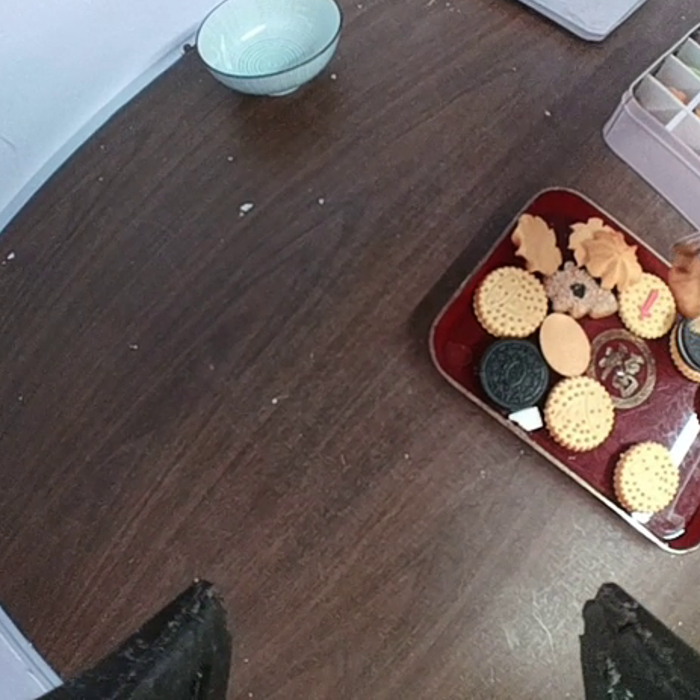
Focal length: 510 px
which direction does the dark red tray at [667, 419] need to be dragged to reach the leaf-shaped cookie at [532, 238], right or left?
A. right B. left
B.
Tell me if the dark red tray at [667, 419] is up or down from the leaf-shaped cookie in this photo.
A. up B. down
B.
